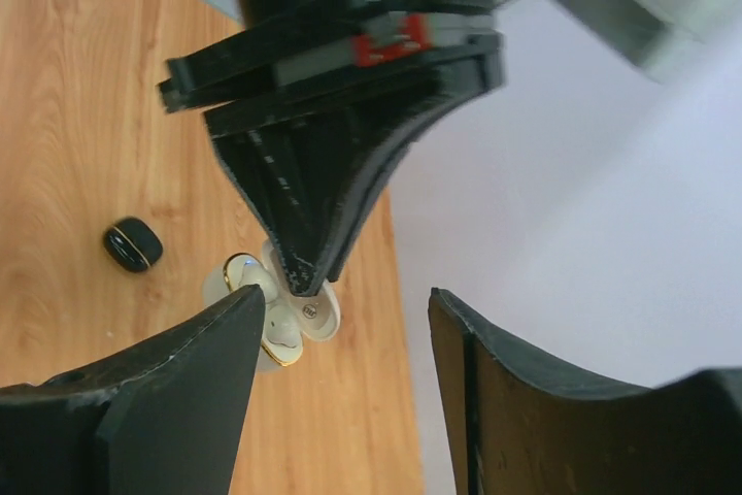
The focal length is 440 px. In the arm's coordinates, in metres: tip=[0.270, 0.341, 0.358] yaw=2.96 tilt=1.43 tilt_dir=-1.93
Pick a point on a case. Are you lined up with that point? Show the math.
Case: pixel (283, 334)
Going straight down, the gripper lands at: (26, 394)
Error right in the picture: about 0.014 m
Error up in the picture: about 0.000 m
Picture right, in the arm's axes = (cos(yaw), sin(yaw)) = (cos(2.96), sin(2.96)) = (-0.984, 0.181)
Picture up, in the arm's axes = (-sin(yaw), cos(yaw)) = (-0.181, -0.984)
Move = error right * picture right + error up * picture up = 0.014 * (-0.984, 0.181) + 0.000 * (-0.181, -0.984) = (-0.014, 0.003) m
New position = tip + move = (0.270, 0.341) + (-0.014, 0.003) = (0.256, 0.344) m
Length of the move = sqrt((-0.014)^2 + 0.003^2) = 0.014 m
Lined up (within 0.02 m)? 0.014 < 0.02, so yes
